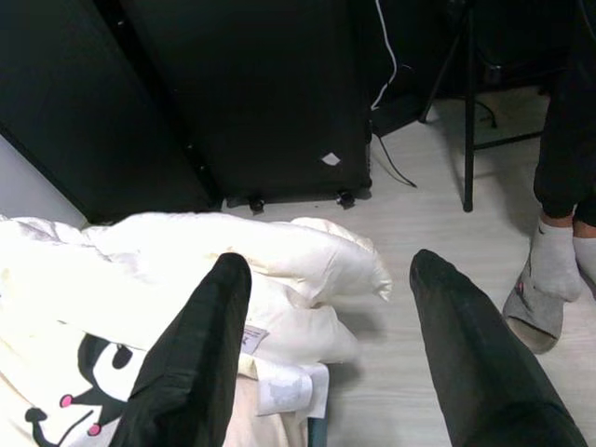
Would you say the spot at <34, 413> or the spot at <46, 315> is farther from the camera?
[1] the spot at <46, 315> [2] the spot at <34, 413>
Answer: [1]
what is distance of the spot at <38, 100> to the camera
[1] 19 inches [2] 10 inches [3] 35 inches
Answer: [3]
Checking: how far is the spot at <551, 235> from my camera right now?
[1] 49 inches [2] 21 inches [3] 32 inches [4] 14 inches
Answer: [3]
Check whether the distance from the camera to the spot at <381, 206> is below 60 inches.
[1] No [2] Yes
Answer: [2]
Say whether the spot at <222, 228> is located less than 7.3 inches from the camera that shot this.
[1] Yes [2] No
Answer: [2]
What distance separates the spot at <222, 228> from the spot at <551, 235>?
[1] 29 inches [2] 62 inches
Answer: [1]
